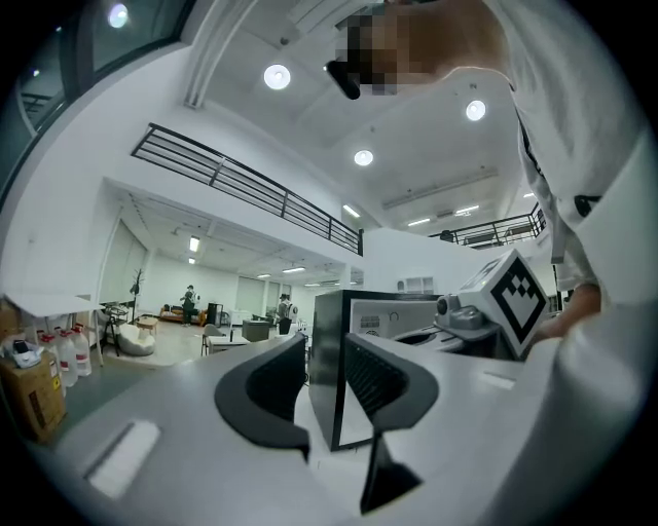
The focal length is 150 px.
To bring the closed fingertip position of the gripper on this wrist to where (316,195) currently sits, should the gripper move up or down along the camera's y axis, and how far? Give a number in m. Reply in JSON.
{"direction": "up", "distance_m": 1.927}

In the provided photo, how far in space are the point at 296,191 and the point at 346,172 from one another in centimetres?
264.2

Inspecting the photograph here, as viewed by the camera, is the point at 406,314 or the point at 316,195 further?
the point at 316,195

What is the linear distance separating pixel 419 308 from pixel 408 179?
6.441m

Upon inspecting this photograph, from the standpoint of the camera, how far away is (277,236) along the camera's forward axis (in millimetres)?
2898

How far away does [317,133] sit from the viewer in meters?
3.923

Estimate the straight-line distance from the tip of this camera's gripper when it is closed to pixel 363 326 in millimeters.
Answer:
547

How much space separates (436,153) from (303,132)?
14.392 ft

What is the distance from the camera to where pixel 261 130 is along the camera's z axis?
3027mm

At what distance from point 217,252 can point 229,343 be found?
126.94 inches

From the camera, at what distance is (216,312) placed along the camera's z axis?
5718 millimetres

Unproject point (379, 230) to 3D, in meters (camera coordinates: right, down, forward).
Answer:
(1.848, -0.986, 5.008)

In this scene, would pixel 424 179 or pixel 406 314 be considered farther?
pixel 424 179

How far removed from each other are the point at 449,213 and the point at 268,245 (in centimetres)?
831.2

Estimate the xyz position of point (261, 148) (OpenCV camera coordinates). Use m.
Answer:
(-1.512, -2.675, 3.101)

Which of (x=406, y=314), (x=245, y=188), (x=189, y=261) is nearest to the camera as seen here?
(x=406, y=314)

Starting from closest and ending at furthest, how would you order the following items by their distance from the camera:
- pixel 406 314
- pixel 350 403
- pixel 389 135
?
pixel 350 403, pixel 406 314, pixel 389 135

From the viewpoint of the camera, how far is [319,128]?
3806mm

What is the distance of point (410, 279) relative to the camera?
3833 millimetres

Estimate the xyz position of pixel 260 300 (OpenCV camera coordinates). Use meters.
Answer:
(-2.972, 1.889, 6.769)

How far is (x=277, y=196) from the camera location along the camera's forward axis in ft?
10.687

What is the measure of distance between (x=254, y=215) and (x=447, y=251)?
4.499m

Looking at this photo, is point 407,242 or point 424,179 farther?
point 424,179

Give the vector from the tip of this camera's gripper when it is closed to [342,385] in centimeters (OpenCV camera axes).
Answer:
(3.6, 25.7, 20.9)

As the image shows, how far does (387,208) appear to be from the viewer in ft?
22.462

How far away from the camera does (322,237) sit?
388.9 cm

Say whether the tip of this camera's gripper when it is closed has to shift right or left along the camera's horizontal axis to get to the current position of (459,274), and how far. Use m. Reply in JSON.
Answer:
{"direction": "right", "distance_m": 3.209}
